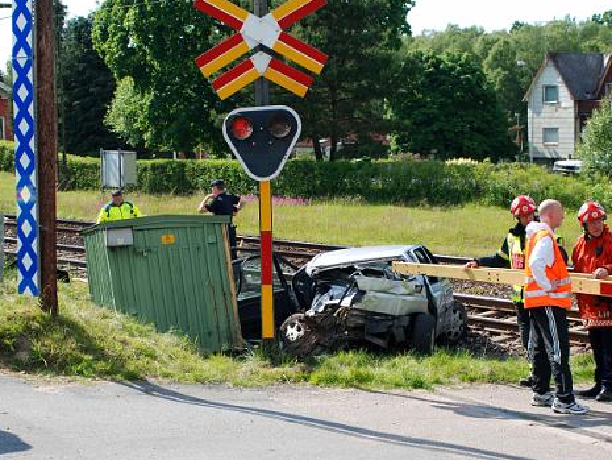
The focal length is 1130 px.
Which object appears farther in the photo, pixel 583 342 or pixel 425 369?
pixel 583 342

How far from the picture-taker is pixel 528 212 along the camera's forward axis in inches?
410

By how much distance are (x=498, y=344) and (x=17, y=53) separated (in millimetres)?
6374

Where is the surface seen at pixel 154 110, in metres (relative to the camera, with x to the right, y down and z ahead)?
(-6.68, -5.28, 50.16)

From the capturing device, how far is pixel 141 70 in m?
51.9

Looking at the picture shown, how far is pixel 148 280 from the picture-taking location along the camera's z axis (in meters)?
11.6

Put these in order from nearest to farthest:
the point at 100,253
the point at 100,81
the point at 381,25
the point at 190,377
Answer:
the point at 190,377, the point at 100,253, the point at 381,25, the point at 100,81

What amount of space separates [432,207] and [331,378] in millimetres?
26859

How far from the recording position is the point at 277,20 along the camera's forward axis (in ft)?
35.0

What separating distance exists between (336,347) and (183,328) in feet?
5.12

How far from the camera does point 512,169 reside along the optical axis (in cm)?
3723

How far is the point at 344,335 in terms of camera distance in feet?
37.8

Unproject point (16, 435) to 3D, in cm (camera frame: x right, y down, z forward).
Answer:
(-197, 139, 769)

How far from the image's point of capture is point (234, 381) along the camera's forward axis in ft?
32.4

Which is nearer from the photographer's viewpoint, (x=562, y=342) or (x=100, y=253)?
(x=562, y=342)

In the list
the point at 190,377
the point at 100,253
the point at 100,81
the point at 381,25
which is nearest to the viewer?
the point at 190,377

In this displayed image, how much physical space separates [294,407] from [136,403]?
4.09 feet

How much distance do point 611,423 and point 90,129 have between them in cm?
6476

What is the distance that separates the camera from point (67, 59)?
71.1 m

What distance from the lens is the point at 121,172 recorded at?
2772cm

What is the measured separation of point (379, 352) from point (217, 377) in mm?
2602

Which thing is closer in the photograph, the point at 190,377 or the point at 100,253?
the point at 190,377

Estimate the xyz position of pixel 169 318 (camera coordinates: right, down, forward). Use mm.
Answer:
(-1387, 895, 11474)
